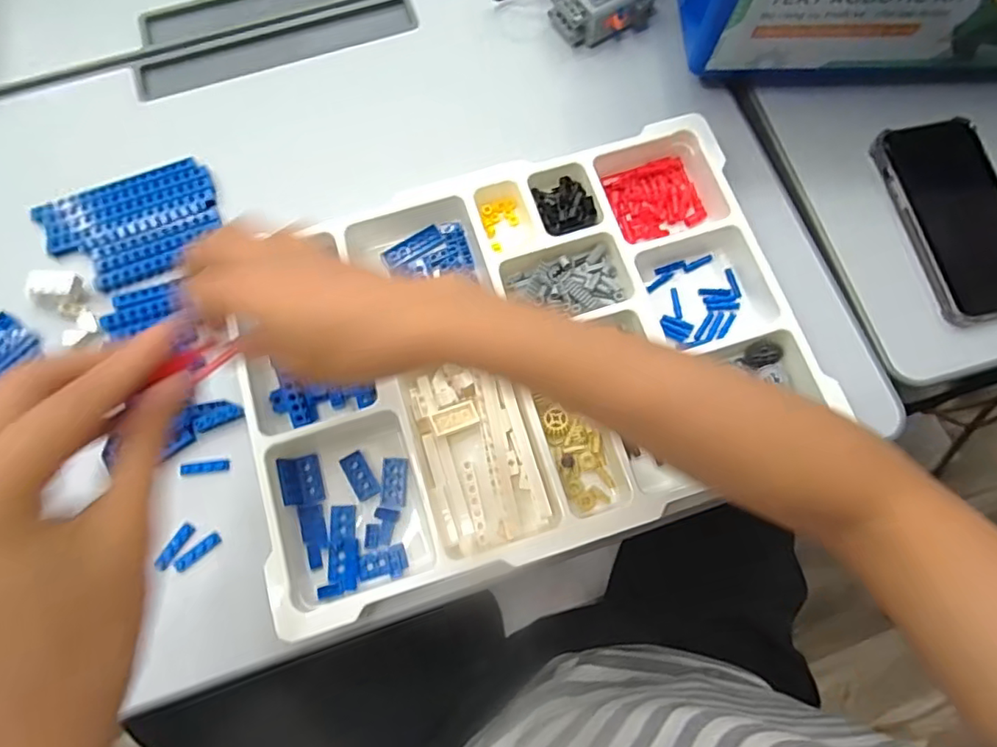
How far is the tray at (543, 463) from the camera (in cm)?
39.1
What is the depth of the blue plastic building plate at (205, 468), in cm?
38.8
